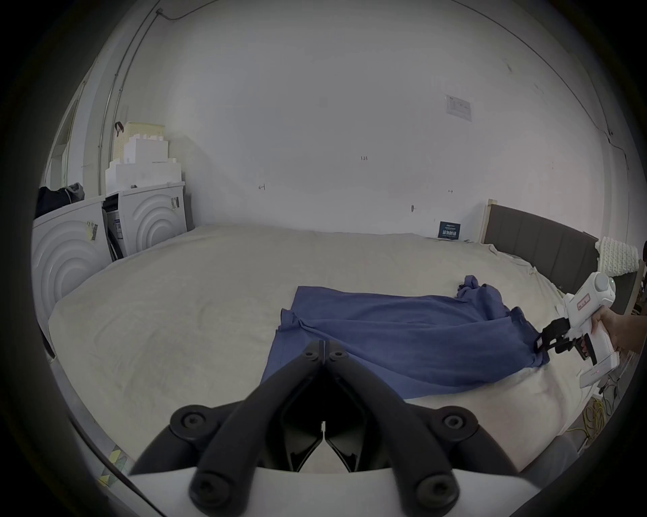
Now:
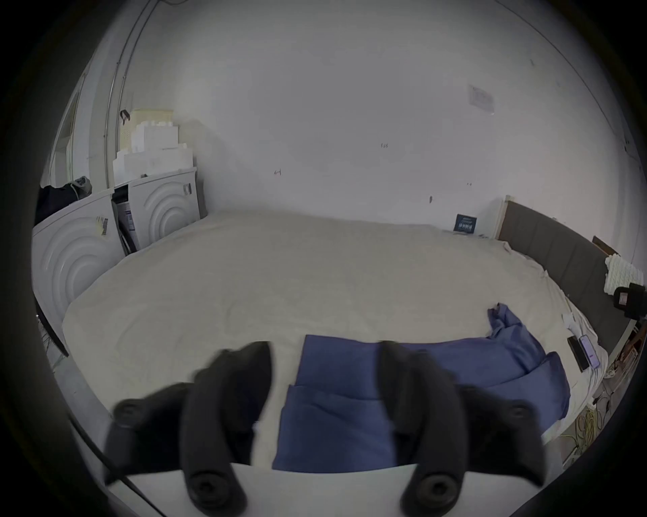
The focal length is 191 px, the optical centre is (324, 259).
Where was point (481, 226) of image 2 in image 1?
[466, 231]
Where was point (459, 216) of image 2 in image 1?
[442, 223]
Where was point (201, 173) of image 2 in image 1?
[189, 188]
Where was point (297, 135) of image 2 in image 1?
[280, 150]
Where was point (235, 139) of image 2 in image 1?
[222, 154]
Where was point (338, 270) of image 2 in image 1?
[314, 274]
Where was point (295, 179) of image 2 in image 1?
[278, 193]
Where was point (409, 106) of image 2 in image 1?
[387, 118]
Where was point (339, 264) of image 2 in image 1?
[316, 269]
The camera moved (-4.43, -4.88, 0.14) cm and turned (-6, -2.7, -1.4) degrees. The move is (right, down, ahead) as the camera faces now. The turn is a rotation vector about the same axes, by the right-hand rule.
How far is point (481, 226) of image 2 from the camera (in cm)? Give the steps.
Same point in image 1: (466, 231)
Lens distortion: too large to triangulate
Estimated depth ≈ 105.0 cm
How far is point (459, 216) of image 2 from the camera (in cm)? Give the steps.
Same point in image 1: (442, 223)
Lens distortion: too large to triangulate
Estimated depth ≈ 106.0 cm
